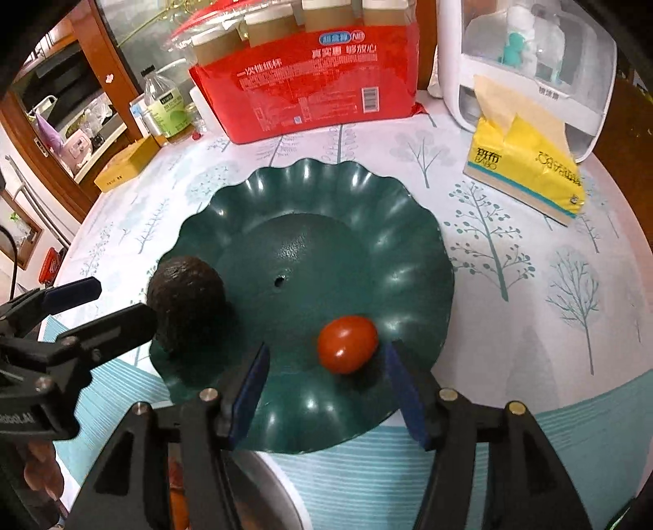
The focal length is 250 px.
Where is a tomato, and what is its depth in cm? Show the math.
Location: (347, 341)
Opposite edges: (318, 350), (378, 338)
Size in pixels = √((378 - 318)² + (350 - 338)²) = 61 px
Actual size ≈ 3.5 cm
Distance from the camera = focal length × actual size / size in pixels = 250 × 3.5 / 61 = 14.3 cm
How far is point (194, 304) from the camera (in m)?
0.143
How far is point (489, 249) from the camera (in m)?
0.175
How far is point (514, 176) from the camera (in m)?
0.176
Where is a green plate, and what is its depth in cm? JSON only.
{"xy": [309, 244], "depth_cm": 19.8}
